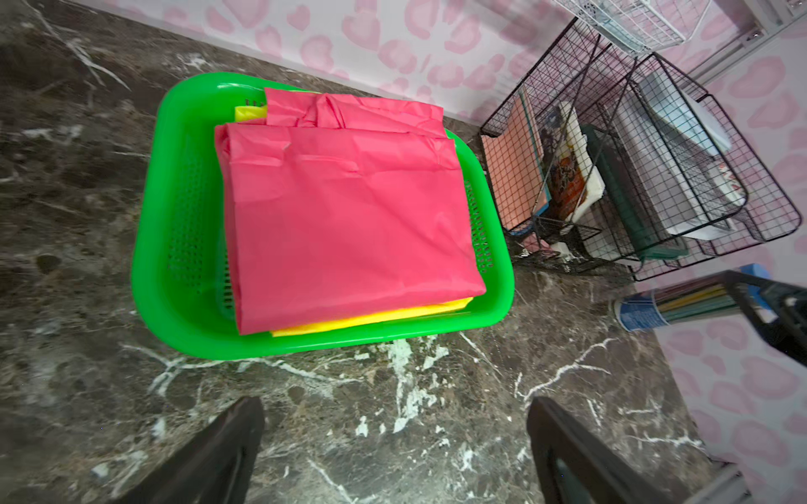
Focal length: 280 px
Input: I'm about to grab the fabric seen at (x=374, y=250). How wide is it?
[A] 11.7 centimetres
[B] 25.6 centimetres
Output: B
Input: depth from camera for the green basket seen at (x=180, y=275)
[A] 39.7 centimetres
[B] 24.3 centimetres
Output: B
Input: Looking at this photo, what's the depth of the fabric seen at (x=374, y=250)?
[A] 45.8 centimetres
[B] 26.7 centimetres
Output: B
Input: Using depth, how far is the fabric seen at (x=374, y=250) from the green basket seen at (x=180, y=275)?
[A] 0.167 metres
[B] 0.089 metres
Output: A
